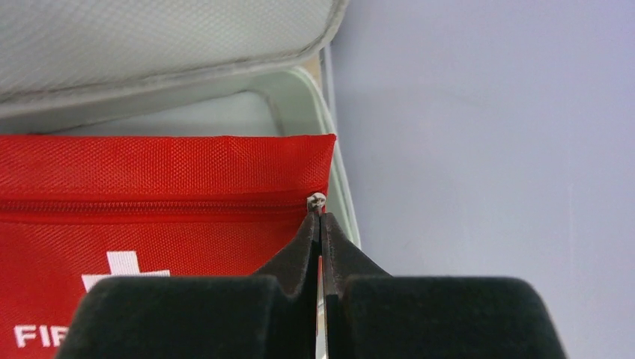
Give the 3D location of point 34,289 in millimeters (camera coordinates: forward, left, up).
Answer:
(145, 130, -47)

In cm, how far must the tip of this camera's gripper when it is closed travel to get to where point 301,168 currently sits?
2.4

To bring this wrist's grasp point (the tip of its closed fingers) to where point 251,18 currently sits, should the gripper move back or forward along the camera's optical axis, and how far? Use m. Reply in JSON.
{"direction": "forward", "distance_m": 0.054}

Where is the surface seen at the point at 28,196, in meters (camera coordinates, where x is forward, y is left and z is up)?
(0.135, 0.124, -0.005)

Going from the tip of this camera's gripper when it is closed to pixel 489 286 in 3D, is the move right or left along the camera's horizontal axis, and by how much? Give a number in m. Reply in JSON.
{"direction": "right", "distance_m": 0.019}

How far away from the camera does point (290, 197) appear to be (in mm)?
149

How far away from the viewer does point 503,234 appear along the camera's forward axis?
0.292 m

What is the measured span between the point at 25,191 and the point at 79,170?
2.4 centimetres

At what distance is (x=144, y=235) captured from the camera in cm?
14.6

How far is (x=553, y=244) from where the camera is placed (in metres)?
0.261

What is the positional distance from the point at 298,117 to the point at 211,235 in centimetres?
20.1

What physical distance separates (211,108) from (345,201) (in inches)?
6.28

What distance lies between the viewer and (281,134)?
35.9 cm

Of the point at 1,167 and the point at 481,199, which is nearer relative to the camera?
the point at 1,167

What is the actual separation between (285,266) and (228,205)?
0.231 feet

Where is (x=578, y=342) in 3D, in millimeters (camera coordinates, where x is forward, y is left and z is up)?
(254, -202, -125)

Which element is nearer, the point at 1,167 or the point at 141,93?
the point at 1,167

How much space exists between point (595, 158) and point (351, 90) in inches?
10.74

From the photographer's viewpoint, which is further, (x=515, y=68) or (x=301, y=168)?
(x=515, y=68)

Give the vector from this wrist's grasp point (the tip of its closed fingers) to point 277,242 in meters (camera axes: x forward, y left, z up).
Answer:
(0.005, 0.020, -0.012)

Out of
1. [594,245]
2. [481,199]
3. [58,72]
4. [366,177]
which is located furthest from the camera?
[366,177]

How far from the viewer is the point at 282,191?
0.147m

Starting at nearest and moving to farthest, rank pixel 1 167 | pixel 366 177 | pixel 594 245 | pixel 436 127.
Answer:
pixel 1 167 → pixel 594 245 → pixel 436 127 → pixel 366 177

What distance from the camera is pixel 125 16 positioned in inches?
6.28

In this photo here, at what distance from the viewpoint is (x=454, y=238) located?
13.23 inches

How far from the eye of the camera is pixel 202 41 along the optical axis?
0.196m

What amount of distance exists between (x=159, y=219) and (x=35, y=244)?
0.053 meters
